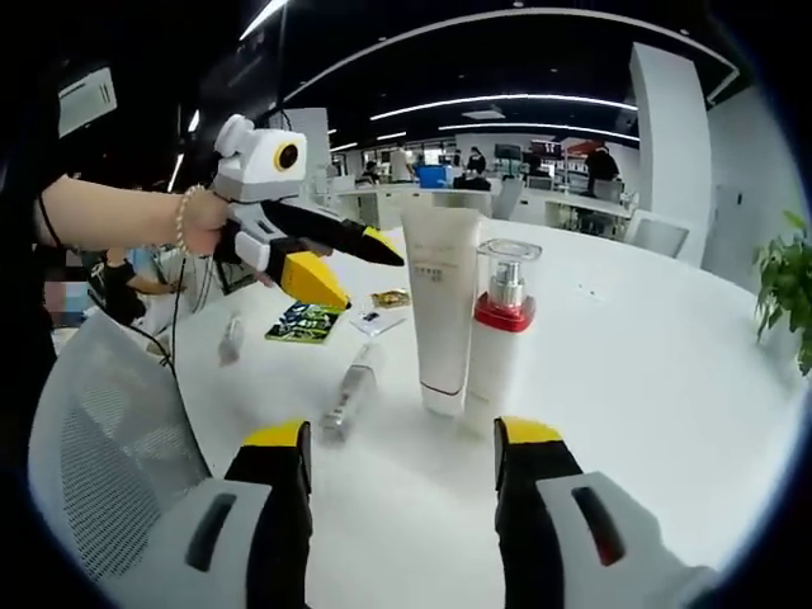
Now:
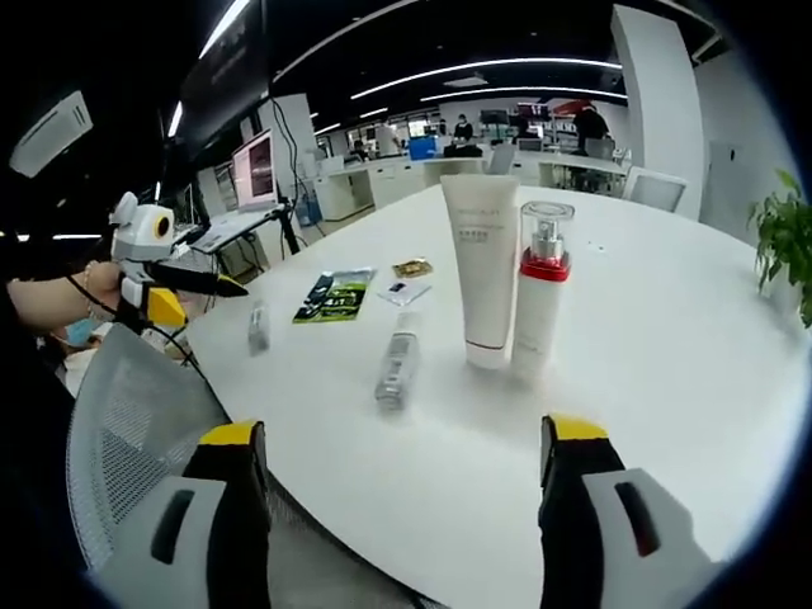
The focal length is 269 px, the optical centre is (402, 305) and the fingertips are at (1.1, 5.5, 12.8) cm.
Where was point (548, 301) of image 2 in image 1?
[502, 351]
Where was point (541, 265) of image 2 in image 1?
[496, 312]
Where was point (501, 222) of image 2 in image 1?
[456, 261]
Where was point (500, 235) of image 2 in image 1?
[454, 275]
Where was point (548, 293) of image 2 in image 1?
[503, 343]
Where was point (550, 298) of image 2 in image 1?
[504, 348]
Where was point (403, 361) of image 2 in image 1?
[352, 394]
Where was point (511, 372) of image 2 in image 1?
[464, 420]
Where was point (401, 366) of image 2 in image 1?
[348, 399]
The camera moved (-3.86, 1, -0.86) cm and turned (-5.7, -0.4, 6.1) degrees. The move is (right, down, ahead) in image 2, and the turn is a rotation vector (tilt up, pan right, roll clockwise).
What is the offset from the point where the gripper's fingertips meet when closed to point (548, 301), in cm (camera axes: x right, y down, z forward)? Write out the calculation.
In image 1: (502, 351)
Lens distortion: too large to triangulate
Depth by eye ≈ 17.7 cm
Right of the camera ≈ 10.8 cm
Down from the camera ≈ -0.3 cm
From the fingertips = (right, down, depth) - fingertips = (10.8, -0.3, 17.7) - (1.1, 5.5, 12.8) = (9.7, -5.8, 4.9) cm
If I closed now, would that point be between the fingertips? no
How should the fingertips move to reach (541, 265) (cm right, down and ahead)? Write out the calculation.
In image 1: (496, 312)
Lens distortion: too large to triangulate
Depth by eye ≈ 17.0 cm
Right of the camera ≈ 9.8 cm
Down from the camera ≈ -2.8 cm
From the fingertips = (right, down, depth) - fingertips = (9.8, -2.8, 17.0) - (1.1, 5.5, 12.8) = (8.7, -8.3, 4.2) cm
If I closed now, would that point be between the fingertips? no
